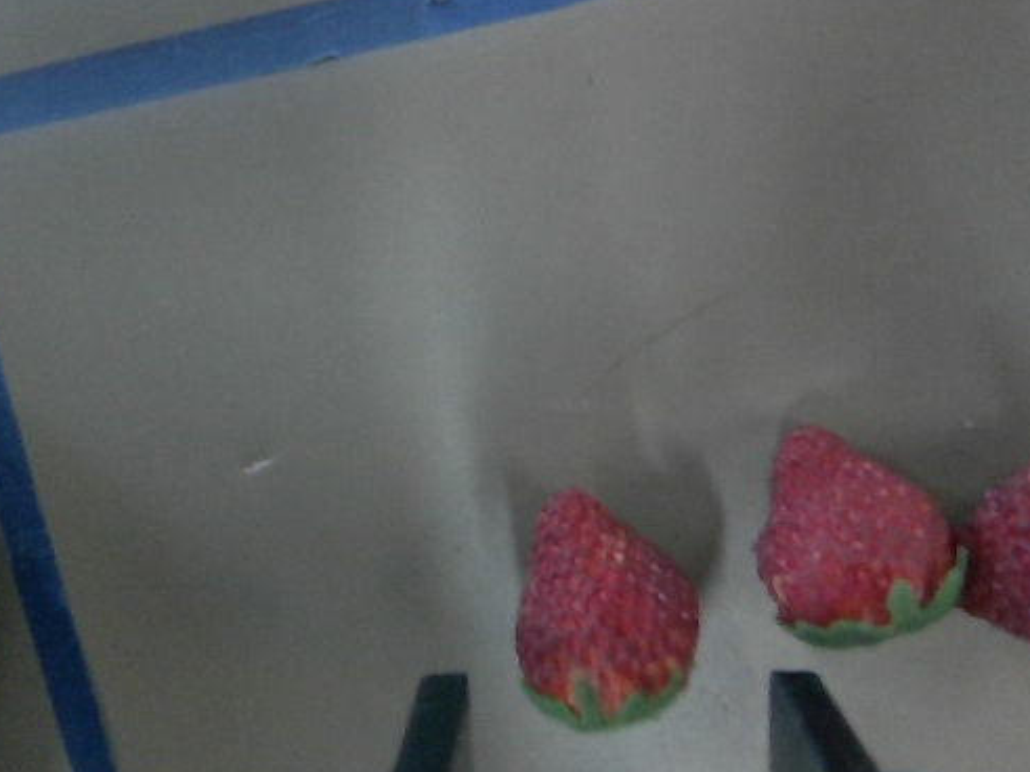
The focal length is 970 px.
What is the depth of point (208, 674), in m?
0.190
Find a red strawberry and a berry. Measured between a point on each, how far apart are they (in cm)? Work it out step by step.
Red strawberry: at (609, 615), depth ≈ 14.6 cm
Berry: at (861, 565), depth ≈ 14.6 cm
Gap in the image plane ≈ 3.8 cm
Depth gap = 14.6 - 14.6 = 0.0 cm
Distance = sqrt(gap in the image plane^2 + depth gap^2) = sqrt(3.8^2 + 0.0^2) = 3.8 cm
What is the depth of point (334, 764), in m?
0.191
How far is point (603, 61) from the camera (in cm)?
16.1
